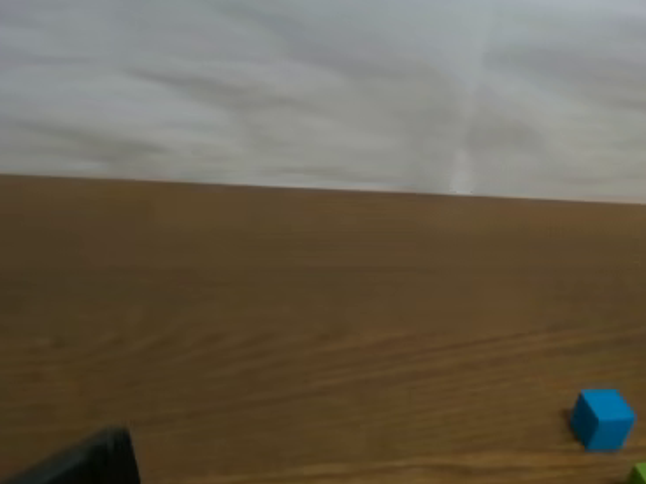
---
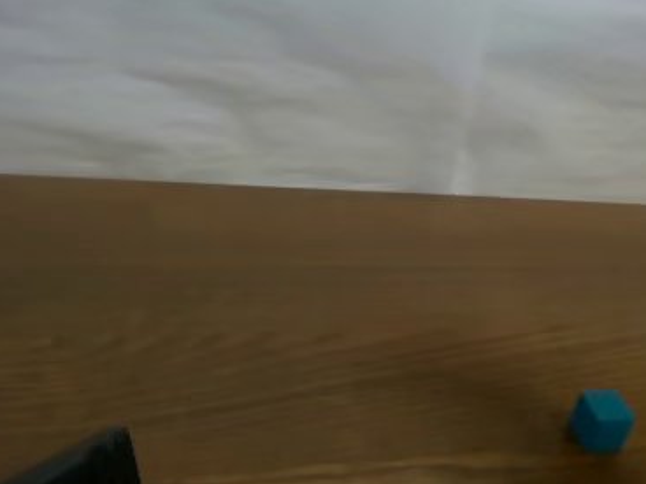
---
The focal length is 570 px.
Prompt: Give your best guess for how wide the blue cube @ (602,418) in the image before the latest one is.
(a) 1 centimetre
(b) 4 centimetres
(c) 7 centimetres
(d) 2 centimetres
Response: (b) 4 centimetres

